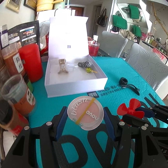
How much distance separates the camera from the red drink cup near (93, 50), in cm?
approx. 50.5 cm
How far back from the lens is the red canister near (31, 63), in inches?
approx. 9.6 in
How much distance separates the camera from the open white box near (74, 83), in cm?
approx. 24.9 cm
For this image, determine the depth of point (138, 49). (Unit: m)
approx. 0.536 m
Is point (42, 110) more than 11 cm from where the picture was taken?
yes
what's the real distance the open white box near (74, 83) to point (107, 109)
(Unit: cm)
approx. 16.1 cm
